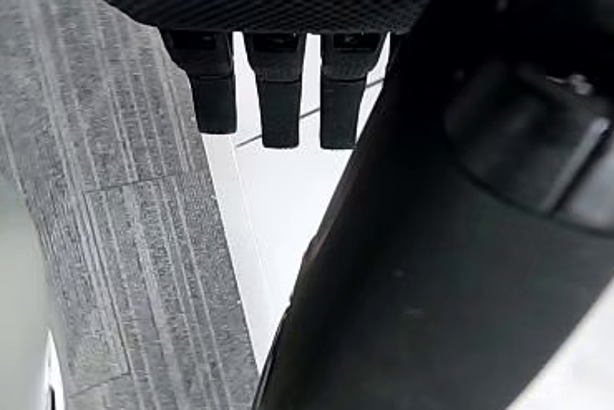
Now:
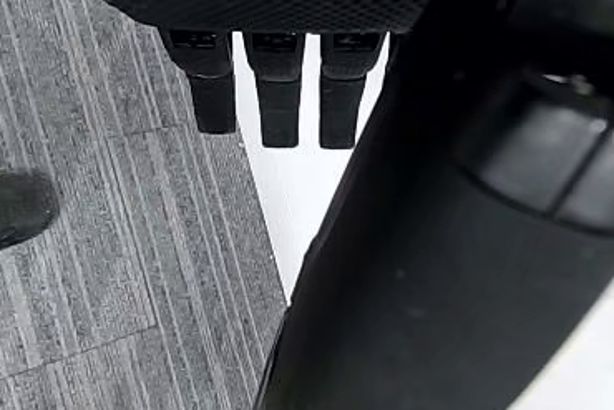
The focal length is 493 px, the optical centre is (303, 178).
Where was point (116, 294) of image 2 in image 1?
[91, 344]
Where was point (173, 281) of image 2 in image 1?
[145, 328]
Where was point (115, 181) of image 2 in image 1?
[91, 234]
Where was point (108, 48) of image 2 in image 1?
[88, 105]
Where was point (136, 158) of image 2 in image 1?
[113, 211]
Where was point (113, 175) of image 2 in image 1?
[90, 228]
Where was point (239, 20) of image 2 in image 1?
on the gripper
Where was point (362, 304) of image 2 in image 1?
on the gripper
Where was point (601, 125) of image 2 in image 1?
on the gripper
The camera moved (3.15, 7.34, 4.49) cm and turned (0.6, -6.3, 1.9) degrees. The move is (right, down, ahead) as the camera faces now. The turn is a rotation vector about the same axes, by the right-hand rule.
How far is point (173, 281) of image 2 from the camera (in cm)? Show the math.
Same point in image 1: (145, 328)
Lens distortion: small
Without the rotation = (145, 328) rotated by (-0.6, 6.3, -1.9) degrees = (208, 334)
Shift in y = 334 − 281 = 53 px
Pixels from centre = 334 − 178 = 156 px
Depth = (focal length × move down − pixels from centre × move ahead) ÷ shift = (493 × 7.34 − 156 × 4.49) ÷ 53 = (3618.62 − 700.44) ÷ 53 = 2918.18 ÷ 53 = 55.1 cm
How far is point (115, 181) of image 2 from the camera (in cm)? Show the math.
Same point in image 1: (91, 234)
Lens distortion: small
Without the rotation = (91, 234) rotated by (-0.6, 6.3, -1.9) degrees = (154, 243)
Shift in y = 243 − 181 = 62 px
Pixels from centre = 243 − 178 = 65 px
Depth = (focal length × move down − pixels from centre × move ahead) ÷ shift = (493 × 7.34 − 65 × 4.49) ÷ 62 = (3618.62 − 291.85) ÷ 62 = 3326.77 ÷ 62 = 53.7 cm
